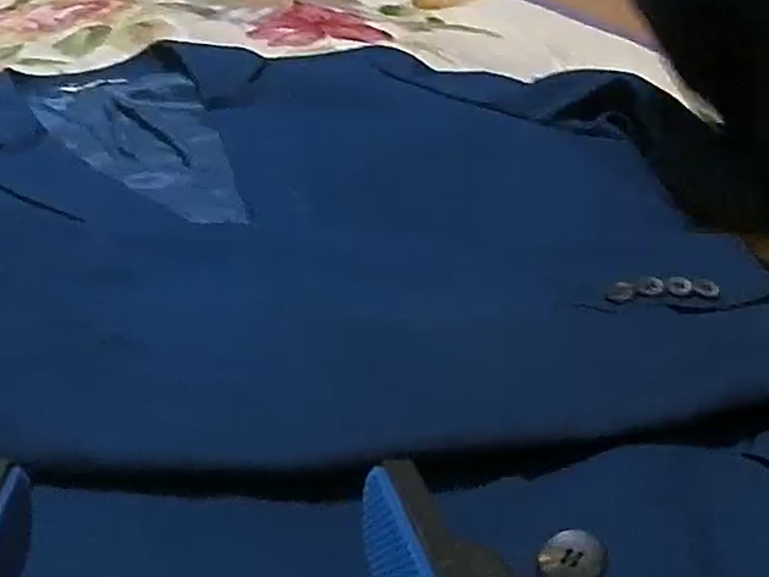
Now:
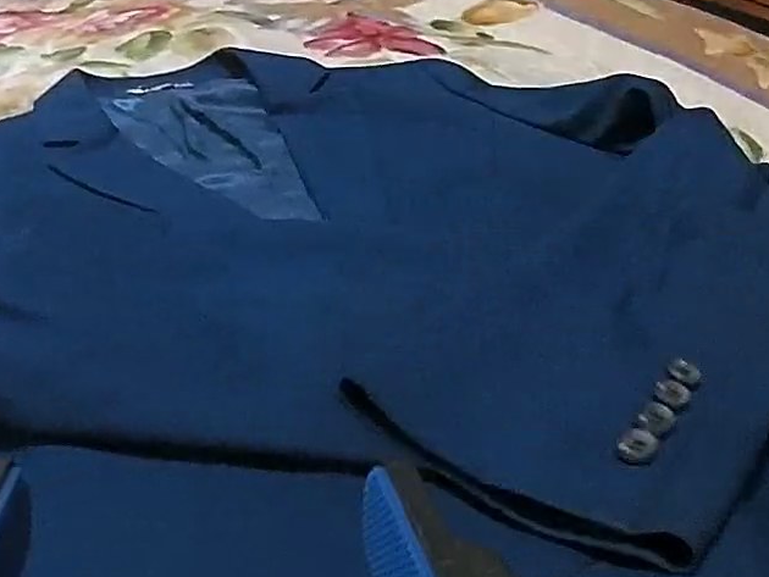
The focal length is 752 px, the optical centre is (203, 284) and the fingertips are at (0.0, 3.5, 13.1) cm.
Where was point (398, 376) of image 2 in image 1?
[340, 385]
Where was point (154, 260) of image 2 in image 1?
[71, 269]
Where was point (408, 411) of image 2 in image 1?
[352, 422]
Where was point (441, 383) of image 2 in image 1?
[378, 394]
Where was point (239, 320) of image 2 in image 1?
[155, 333]
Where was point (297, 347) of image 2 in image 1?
[229, 356]
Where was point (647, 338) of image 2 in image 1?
[605, 336]
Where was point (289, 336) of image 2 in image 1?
[220, 345]
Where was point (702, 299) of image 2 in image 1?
[662, 293]
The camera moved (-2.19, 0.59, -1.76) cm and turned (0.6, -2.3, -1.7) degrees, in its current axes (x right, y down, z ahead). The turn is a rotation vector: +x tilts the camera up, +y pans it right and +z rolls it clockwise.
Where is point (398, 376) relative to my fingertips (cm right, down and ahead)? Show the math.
Match in image 1: (340, 385)
Lens distortion: too large to triangulate
Estimated depth ≈ 24.6 cm
Right of the camera ≈ 6.6 cm
Down from the camera ≈ 3.1 cm
Offset = (right, down, depth) - fingertips = (6.6, 3.1, 24.6) - (0.0, 3.5, 13.1) = (6.6, -0.4, 11.5) cm
Between the fingers? no
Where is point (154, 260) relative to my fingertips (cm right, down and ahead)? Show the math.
Match in image 1: (71, 269)
Lens distortion: small
With the camera's turn undone = (71, 269) rotated by (-0.6, 2.3, 1.7) degrees = (102, 274)
Disparity in x = 102 - 154 = -52 px
Pixels from centre = 102 - 203 = -101 px
Depth = (focal length × move right - pixels from centre × move ahead) / disparity = (752 × (-2.19) - (-101) × (-1.76)) / (-52) = (-1646.88 - 177.76) / (-52) = -1824.64 / (-52) = 35.1 cm
Right of the camera = (x - centre x) × depth / focal length = (154 - 203) × 35.1 / 752 = -2.3 cm
Down from the camera = (y - centre y) × depth / focal length = (260 - 284) × 35.1 / 752 = -1.1 cm
Offset = (right, down, depth) - fingertips = (-2.3, -1.1, 35.1) - (0.0, 3.5, 13.1) = (-2.3, -4.6, 22.0) cm
Between the fingers? no
